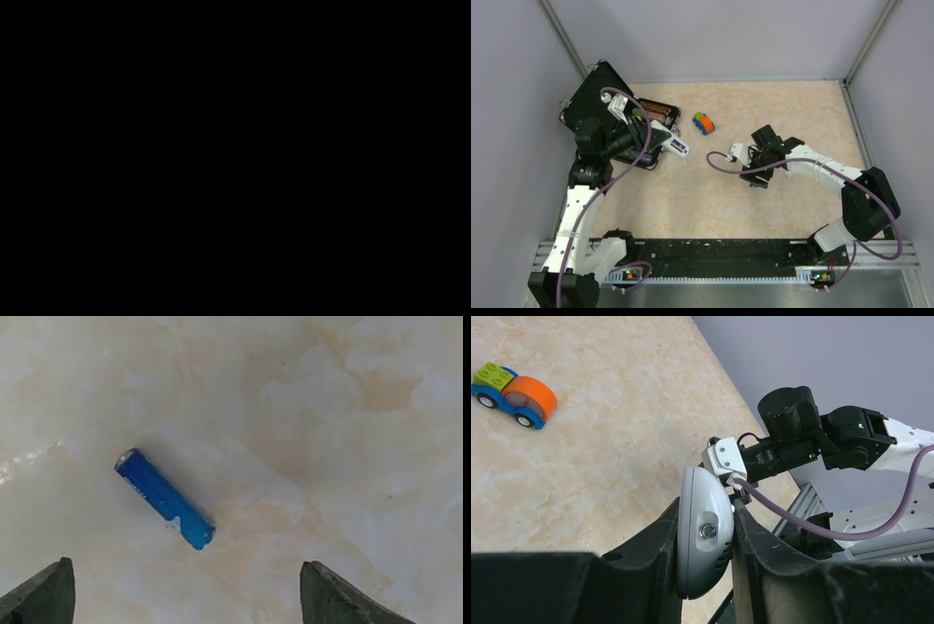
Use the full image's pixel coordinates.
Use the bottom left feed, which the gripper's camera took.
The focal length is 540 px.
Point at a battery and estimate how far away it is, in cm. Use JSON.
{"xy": [166, 498], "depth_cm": 18.9}
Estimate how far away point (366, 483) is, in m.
0.195
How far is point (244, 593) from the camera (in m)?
0.212
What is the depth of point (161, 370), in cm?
17.2
